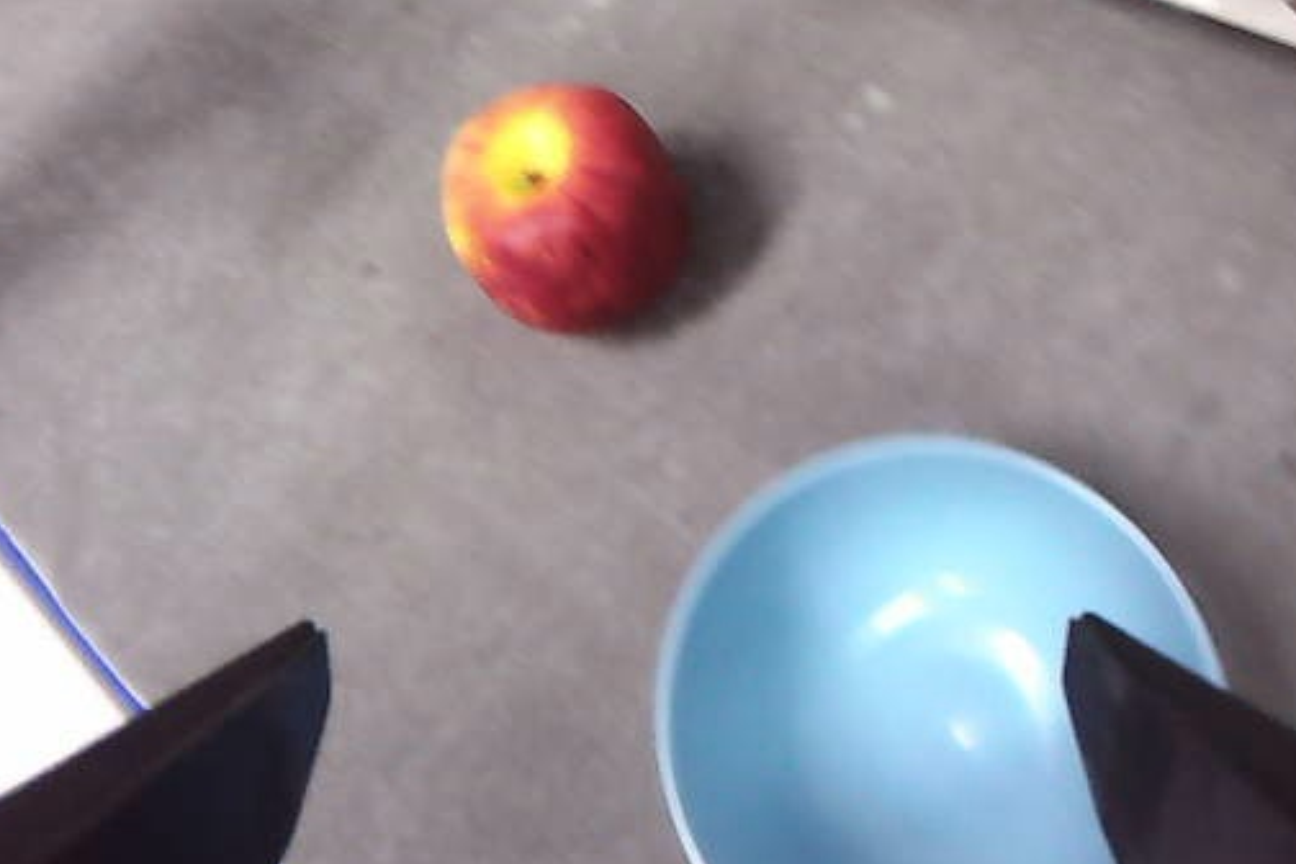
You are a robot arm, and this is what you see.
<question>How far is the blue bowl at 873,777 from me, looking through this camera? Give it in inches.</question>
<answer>11.6 inches</answer>
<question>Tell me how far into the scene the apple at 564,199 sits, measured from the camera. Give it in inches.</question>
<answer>13.0 inches</answer>
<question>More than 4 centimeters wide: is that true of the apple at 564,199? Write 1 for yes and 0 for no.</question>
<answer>1</answer>
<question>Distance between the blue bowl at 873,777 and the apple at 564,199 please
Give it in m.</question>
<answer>0.177 meters</answer>
